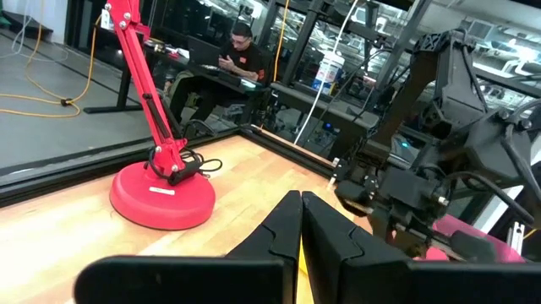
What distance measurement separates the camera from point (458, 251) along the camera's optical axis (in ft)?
0.922

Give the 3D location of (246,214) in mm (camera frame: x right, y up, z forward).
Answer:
(-45, -101, 461)

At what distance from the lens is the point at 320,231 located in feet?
0.242

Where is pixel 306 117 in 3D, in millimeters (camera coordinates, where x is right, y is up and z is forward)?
(142, 159, 1168)

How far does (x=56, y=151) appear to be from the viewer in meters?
1.867

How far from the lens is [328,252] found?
0.068 meters

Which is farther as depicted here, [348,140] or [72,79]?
[72,79]

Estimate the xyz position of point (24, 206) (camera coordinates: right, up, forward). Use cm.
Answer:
(-28.2, -5.9, 30.8)

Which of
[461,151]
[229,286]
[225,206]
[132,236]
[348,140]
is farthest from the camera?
[348,140]

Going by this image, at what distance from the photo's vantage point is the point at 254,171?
639mm

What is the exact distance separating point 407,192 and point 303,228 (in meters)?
0.255

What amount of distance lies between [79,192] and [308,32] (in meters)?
1.041

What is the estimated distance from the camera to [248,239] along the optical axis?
66 mm

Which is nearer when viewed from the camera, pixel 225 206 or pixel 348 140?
pixel 225 206

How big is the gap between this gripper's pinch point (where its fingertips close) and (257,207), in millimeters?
396

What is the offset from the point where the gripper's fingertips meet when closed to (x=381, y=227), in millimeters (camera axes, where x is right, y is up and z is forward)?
(123, -70, 225)

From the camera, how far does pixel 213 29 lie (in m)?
3.448

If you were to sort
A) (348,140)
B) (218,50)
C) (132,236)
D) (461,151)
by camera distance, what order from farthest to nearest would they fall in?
1. (218,50)
2. (348,140)
3. (132,236)
4. (461,151)

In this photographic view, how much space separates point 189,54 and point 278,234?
2.640 metres

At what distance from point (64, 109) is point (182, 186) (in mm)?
2785

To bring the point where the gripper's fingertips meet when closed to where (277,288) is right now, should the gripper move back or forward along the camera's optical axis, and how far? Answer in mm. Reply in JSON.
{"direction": "back", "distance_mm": 74}

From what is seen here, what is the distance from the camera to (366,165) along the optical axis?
74.0cm

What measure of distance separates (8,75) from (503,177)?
3.788 m

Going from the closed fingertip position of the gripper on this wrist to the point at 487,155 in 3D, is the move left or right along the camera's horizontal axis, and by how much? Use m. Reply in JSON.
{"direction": "right", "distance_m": 0.210}

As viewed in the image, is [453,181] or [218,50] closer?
[453,181]

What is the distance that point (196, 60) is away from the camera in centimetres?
238.8

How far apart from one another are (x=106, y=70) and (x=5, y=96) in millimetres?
1942
